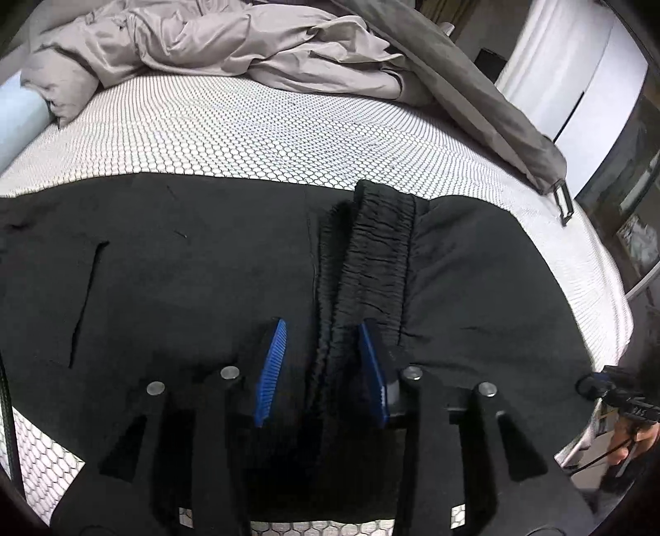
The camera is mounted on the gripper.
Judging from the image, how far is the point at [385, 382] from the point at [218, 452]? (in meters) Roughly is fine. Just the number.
0.06
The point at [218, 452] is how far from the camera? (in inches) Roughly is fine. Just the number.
2
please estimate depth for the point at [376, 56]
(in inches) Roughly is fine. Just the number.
17
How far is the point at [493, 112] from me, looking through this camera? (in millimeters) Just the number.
419
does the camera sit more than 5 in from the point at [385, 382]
Nope.
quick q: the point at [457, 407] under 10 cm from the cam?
Yep.
